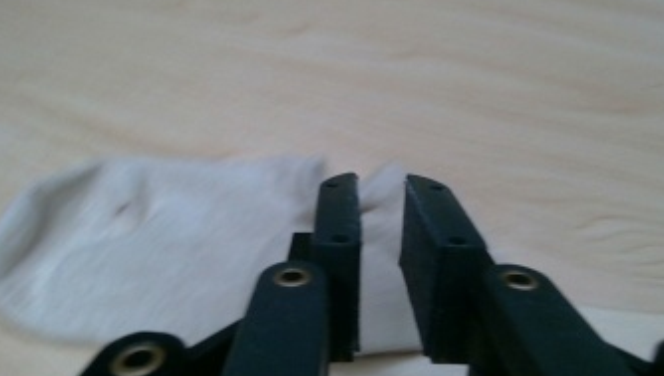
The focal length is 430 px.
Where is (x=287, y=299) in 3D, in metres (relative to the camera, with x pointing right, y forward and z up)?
(-0.006, 0.061, -0.016)

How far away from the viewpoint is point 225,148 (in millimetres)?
189

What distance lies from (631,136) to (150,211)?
0.676 feet

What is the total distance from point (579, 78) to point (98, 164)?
8.93 inches

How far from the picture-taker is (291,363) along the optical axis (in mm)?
49

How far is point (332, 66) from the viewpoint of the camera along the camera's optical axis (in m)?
0.221

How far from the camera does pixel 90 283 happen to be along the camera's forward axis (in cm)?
15.3

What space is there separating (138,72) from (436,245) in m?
0.204

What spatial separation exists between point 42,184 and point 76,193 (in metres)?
0.017

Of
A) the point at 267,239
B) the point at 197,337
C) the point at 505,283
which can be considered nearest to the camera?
the point at 505,283

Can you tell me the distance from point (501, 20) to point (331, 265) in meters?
0.221

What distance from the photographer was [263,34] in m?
0.240

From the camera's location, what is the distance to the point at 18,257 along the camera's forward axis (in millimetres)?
161

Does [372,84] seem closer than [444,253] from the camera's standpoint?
No

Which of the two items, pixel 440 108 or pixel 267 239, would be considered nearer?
pixel 267 239

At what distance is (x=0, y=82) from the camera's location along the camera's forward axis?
8.80 inches

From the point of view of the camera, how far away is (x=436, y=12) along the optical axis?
0.247 m

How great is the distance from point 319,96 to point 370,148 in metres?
0.041

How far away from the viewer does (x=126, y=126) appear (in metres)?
0.200

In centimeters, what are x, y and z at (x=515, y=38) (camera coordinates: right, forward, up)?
(9.9, 23.0, 8.0)

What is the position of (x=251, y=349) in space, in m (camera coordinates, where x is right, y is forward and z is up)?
(-0.009, 0.051, -0.019)

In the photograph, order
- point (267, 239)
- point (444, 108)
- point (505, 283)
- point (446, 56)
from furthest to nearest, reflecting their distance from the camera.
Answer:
1. point (446, 56)
2. point (444, 108)
3. point (267, 239)
4. point (505, 283)

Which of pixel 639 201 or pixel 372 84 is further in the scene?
pixel 372 84
